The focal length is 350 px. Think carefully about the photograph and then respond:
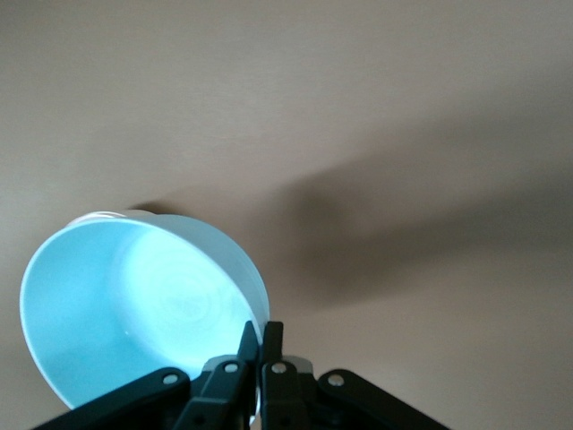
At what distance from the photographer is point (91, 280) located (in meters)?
0.181

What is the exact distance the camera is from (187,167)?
31.6 cm

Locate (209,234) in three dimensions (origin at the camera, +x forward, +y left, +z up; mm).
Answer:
(155, 35, -8)

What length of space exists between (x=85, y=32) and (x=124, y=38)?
1.52 inches

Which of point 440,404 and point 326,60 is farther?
point 440,404

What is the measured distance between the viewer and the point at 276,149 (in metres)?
0.292

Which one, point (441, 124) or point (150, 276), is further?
point (441, 124)

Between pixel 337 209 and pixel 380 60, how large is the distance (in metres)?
0.119

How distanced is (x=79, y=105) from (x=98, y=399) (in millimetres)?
309

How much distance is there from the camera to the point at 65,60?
0.313 meters

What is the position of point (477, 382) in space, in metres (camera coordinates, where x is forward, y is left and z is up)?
(0.308, -0.169, -0.149)

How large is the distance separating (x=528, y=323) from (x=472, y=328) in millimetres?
43

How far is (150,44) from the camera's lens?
29.0 centimetres

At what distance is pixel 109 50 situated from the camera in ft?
0.986

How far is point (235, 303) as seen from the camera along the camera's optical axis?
0.186 m

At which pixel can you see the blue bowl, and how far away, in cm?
(134, 309), 19.6 cm

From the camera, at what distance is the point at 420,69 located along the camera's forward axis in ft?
0.818

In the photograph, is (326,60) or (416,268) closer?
(326,60)
